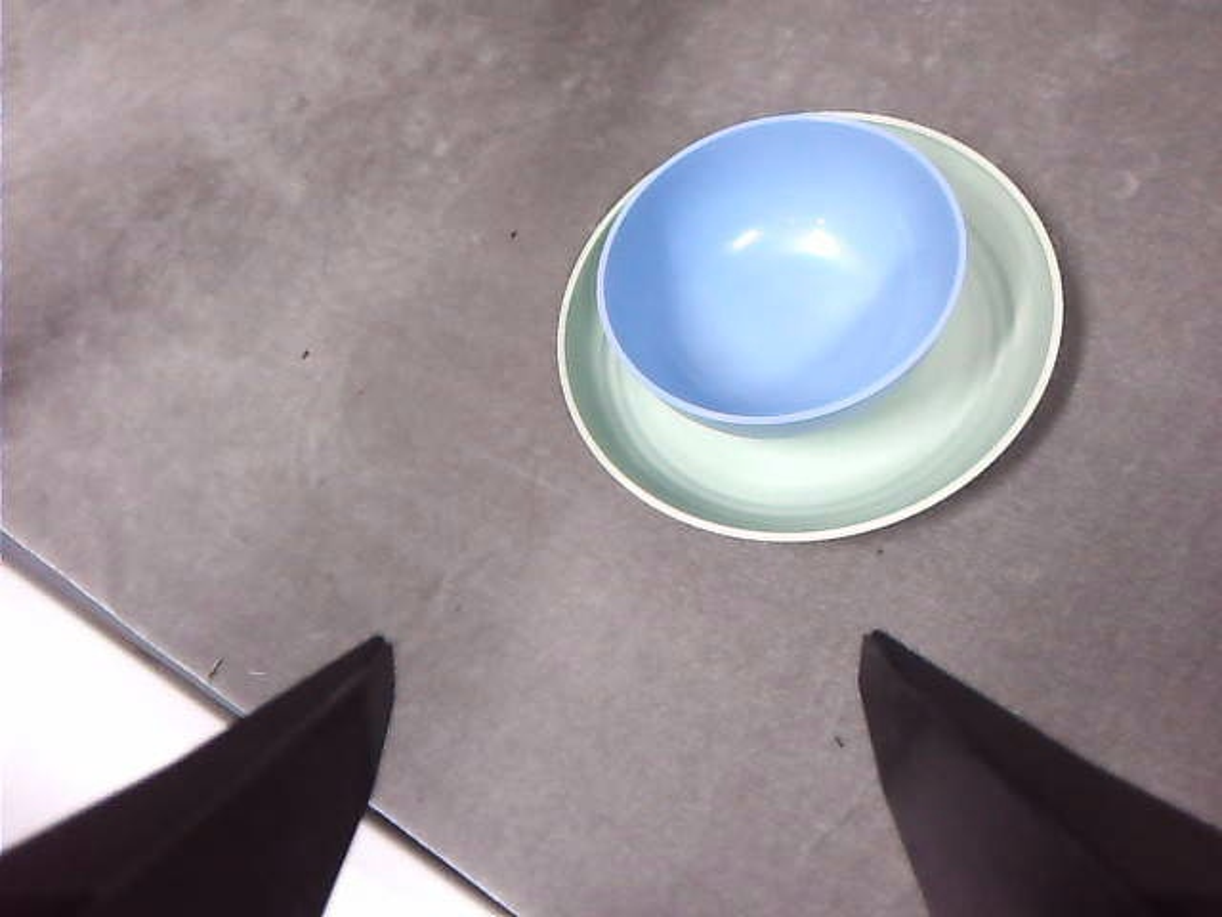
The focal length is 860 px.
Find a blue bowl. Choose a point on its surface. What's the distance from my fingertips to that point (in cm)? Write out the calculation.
Where the fingertips would meet: pixel (633, 662), depth ≈ 12.3 cm
Blue bowl: pixel (783, 266), depth ≈ 38.9 cm
Ahead = object depth − fingertip depth = 38.9 − 12.3 = 26.6 cm
Right of the fingertips ≈ 7.0 cm
Down from the fingertips ≈ -11.5 cm
Straight-line distance = √(ahead² + right² + down²) = √(26.6² + 7.0² + (-11.5)²) = 29.8 cm
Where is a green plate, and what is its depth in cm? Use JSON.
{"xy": [888, 457], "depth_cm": 34.3}
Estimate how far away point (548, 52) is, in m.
0.48
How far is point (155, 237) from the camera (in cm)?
50.5
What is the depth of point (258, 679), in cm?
37.4
